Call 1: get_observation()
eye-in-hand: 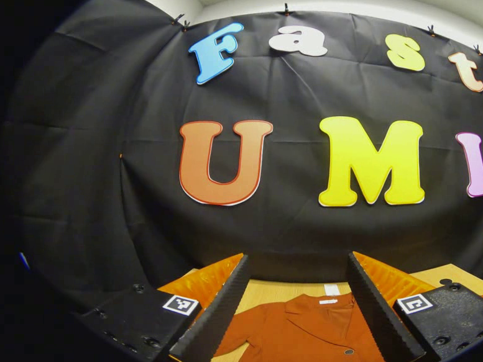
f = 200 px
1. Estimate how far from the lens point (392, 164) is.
~47.6 centimetres
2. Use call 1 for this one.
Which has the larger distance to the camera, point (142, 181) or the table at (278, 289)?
Point (142, 181)
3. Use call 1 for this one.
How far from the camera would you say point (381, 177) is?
~48.8 centimetres
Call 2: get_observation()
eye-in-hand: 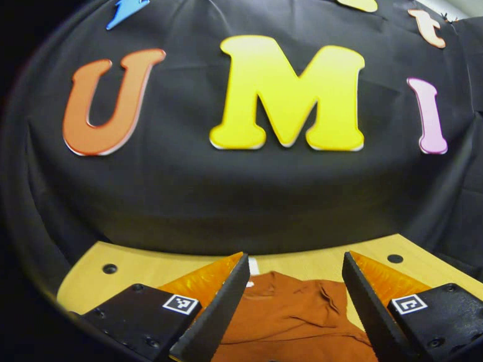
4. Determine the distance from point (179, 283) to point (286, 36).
~53.5 centimetres
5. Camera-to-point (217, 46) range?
~37.0 centimetres
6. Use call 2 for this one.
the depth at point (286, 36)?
~35.1 centimetres
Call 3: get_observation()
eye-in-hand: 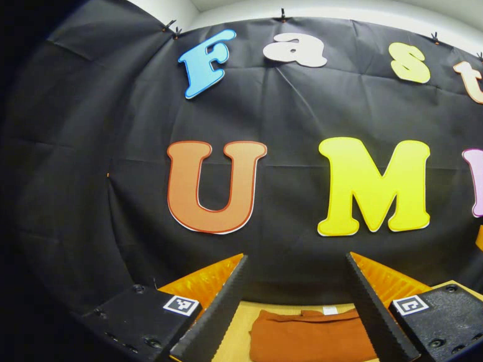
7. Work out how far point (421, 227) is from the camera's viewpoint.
~40.0 centimetres
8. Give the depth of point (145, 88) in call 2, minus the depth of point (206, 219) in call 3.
-19.2 centimetres
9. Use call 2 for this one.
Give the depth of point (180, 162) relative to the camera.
~43.6 centimetres
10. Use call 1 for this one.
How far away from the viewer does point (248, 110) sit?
~64.6 centimetres
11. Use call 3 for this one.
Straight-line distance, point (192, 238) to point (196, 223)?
~6.3 centimetres
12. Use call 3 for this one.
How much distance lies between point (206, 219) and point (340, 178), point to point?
~41.4 centimetres
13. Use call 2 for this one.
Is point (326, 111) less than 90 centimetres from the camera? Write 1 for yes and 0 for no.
1
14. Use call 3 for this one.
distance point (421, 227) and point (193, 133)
~80.9 centimetres
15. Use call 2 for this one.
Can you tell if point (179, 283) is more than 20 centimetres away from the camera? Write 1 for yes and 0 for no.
0
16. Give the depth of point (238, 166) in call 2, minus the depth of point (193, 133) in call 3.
-20.6 centimetres
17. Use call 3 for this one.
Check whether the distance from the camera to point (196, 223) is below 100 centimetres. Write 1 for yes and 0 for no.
1
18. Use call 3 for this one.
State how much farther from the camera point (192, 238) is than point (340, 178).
~11.9 centimetres
